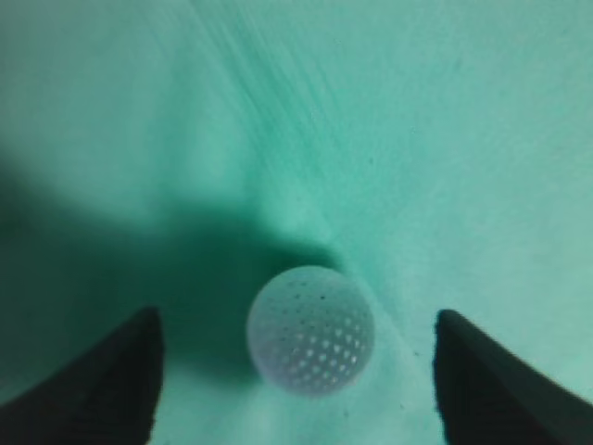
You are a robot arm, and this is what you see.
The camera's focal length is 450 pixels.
**Roughly how far is pixel column 565, row 33 from pixel column 192, row 387 in the actual scene?
(A) 4.9in (B) 12.2in (C) 19.3in (D) 7.7in**
(D) 7.7in

**Check whether the distance from the camera to pixel column 565, row 33 is below 3in.
(A) No (B) Yes**
(A) No

**How far into the scene is pixel column 192, row 387, counting from the camera?
(A) 4.4in (B) 6.9in**
(B) 6.9in

**How much distance lies between pixel column 40, row 366 and pixel column 413, row 282, point to point?
(A) 1.2in (B) 5.8in (C) 2.7in (D) 12.7in**
(B) 5.8in

**I need to know if pixel column 413, row 282 is closer than 4in to the camera.
(A) No (B) Yes**
(A) No

**What depth does the camera see pixel column 509, row 284 at?
(A) 13.4in (B) 26.6in (C) 52.7in (D) 6.8in**
(D) 6.8in

